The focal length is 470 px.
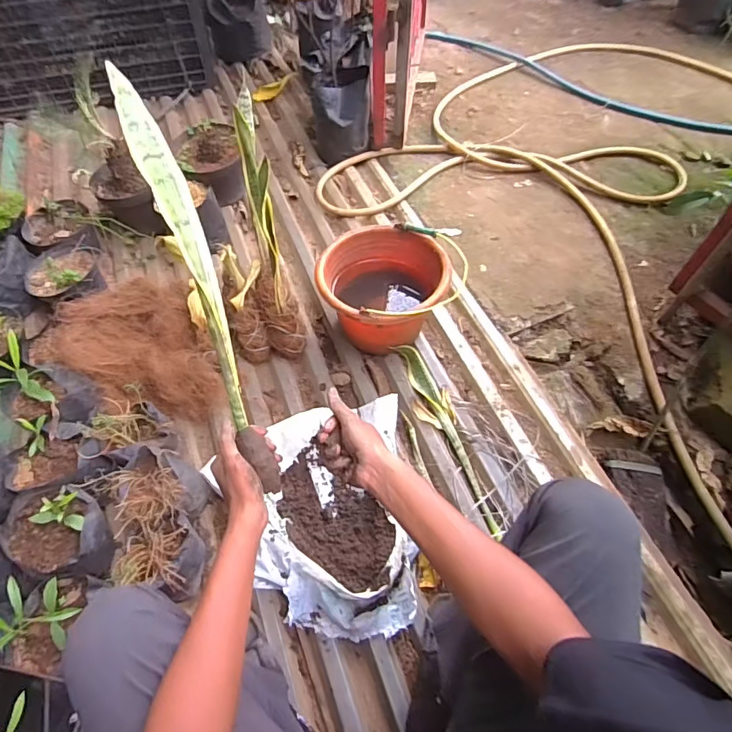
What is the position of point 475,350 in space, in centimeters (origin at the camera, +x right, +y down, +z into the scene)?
(25.4, -3.4, 111.7)

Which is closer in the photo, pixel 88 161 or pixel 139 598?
pixel 139 598

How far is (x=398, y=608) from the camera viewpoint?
2.589 ft

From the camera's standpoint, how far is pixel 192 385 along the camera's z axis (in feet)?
3.19

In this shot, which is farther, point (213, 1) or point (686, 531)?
point (213, 1)

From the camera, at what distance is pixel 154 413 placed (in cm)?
89.5

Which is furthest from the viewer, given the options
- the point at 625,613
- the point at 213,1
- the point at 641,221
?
the point at 213,1

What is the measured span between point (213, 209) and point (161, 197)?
2.470ft

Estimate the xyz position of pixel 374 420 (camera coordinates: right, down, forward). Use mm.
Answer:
(15, 113, 958)

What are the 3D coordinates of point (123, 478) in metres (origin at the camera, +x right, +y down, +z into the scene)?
(-0.453, 0.210, 0.844)

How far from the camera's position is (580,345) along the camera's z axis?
113.8 cm

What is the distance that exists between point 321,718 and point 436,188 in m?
1.34

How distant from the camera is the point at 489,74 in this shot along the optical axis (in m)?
1.86

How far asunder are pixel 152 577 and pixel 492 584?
56.8 cm

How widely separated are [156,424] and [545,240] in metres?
1.10

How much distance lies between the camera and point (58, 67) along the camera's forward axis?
1.58 meters

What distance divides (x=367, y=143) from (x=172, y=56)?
0.83 metres

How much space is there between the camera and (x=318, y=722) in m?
0.73

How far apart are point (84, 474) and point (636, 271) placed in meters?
1.35

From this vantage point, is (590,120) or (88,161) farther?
(590,120)

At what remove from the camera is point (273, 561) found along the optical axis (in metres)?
0.81

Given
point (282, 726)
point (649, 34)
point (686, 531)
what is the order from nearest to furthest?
point (282, 726) → point (686, 531) → point (649, 34)

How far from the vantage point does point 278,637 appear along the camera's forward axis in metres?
0.79
